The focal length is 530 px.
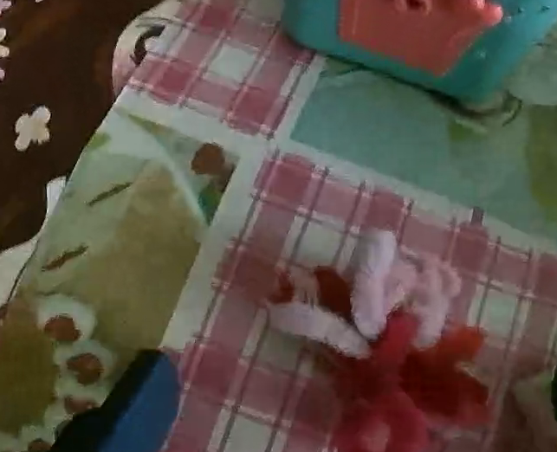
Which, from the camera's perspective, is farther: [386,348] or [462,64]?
[462,64]

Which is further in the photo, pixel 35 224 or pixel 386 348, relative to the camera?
pixel 35 224

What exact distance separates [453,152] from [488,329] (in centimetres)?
5.3

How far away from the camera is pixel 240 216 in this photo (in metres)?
0.139

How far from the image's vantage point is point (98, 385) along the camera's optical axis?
0.398 feet

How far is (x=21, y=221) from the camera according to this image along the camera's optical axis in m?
0.134

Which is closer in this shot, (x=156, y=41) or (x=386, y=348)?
(x=386, y=348)

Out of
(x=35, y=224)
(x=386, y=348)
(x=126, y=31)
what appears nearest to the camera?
(x=386, y=348)

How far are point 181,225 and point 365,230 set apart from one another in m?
0.048

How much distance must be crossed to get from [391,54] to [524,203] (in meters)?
0.059

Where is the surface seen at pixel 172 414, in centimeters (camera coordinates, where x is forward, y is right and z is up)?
(10.7, -2.3, -4.0)

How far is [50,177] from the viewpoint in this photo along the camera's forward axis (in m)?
0.138

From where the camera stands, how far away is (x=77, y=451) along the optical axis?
0.257 feet

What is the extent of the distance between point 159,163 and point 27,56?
0.058 meters

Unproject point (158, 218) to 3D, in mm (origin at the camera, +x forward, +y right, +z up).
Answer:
(137, -31, 2)

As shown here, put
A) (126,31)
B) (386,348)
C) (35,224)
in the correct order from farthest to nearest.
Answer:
(126,31)
(35,224)
(386,348)

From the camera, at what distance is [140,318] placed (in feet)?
0.420

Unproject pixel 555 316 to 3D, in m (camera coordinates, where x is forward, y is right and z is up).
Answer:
(0.133, 0.077, -0.026)

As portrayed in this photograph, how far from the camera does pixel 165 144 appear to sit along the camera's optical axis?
0.473 feet

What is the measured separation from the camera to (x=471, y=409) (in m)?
0.107

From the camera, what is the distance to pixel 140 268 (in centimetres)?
13.2

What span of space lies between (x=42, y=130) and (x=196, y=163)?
4.7cm

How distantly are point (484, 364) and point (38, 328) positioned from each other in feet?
0.379
